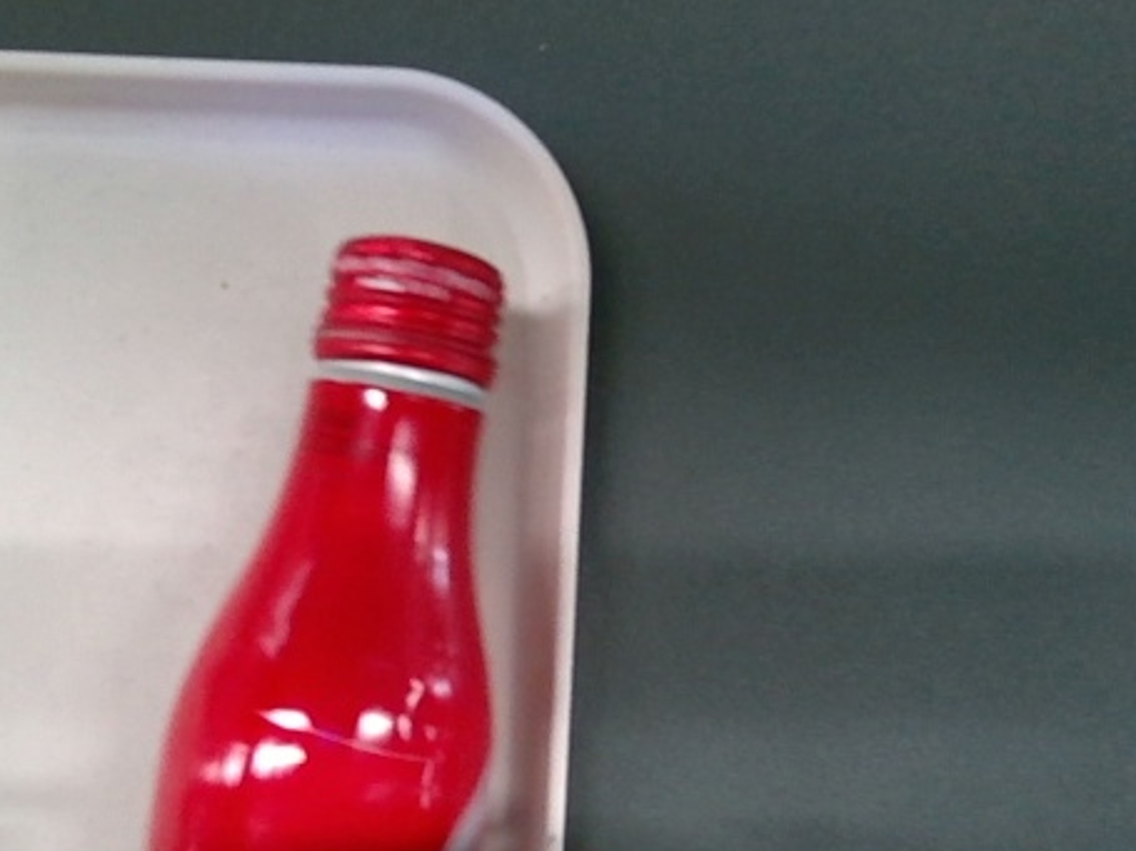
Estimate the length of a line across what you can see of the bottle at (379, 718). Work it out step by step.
Physical span ~ 5.0 cm
Edge pixels: (186, 686), (487, 736)
Span in pixels = sqrt((487 - 186)**2 + (736 - 686)**2) = 305 px
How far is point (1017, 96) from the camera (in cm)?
18.8
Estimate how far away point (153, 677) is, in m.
0.18
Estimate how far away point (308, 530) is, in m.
0.15
